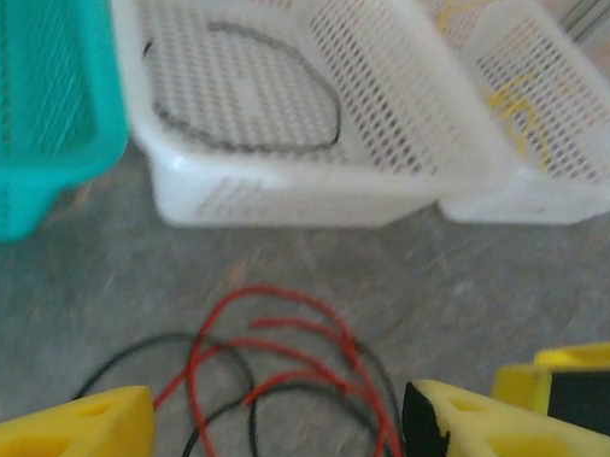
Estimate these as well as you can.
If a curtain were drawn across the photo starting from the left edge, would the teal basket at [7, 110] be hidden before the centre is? yes
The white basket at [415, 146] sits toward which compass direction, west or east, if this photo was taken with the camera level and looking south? west
